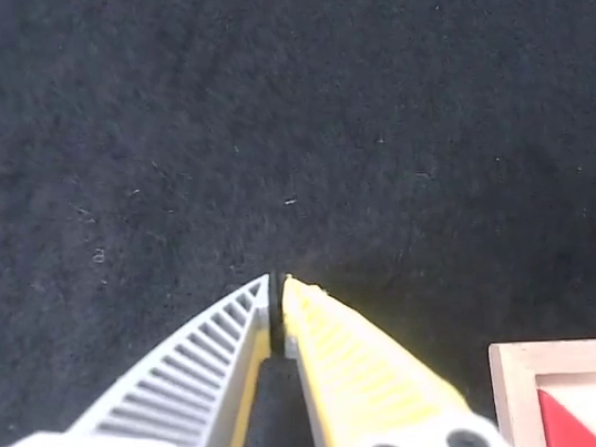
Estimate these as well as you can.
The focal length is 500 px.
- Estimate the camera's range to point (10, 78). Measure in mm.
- 184 millimeters
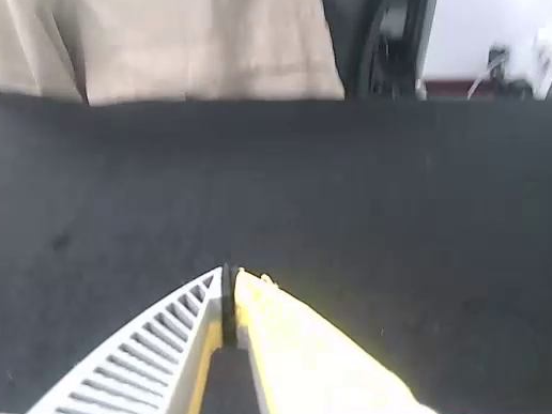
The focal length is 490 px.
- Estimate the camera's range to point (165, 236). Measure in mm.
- 361 millimeters
